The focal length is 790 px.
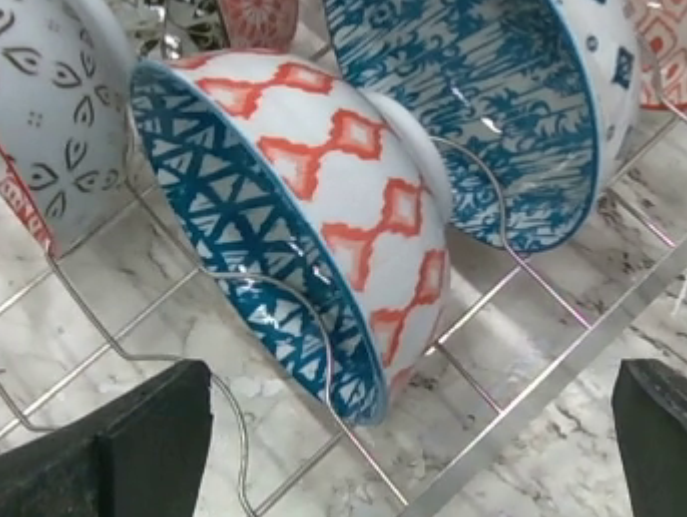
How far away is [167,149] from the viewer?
10.09 inches

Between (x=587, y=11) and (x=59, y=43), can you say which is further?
(x=59, y=43)

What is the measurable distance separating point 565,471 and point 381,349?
113 mm

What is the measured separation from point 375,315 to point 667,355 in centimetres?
14.0

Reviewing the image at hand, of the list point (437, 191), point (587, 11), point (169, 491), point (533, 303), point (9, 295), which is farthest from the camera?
point (9, 295)

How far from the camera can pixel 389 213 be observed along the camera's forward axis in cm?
18.5

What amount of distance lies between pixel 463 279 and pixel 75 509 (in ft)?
0.722

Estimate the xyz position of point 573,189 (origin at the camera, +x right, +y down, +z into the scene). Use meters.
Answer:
(0.073, -0.022, 0.243)

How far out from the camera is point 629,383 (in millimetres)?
134

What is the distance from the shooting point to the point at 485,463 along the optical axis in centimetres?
26.8

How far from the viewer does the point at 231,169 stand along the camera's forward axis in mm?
268

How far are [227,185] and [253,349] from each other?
7.3cm

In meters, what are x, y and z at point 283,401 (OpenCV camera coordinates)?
(-0.022, 0.054, 0.300)

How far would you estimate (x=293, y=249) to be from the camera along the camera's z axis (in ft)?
0.913

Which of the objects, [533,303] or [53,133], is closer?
[53,133]

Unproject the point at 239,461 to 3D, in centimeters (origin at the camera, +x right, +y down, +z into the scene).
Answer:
(-3.7, 7.4, 29.4)

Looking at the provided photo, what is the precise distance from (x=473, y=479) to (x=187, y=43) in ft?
0.692

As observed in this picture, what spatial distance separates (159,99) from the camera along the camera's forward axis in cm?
23.5

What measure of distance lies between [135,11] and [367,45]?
0.378ft

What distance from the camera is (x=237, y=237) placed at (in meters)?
0.277

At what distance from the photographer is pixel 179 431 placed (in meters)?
0.134

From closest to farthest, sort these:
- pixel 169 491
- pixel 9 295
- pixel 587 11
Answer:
1. pixel 169 491
2. pixel 587 11
3. pixel 9 295

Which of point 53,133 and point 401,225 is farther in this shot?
point 53,133
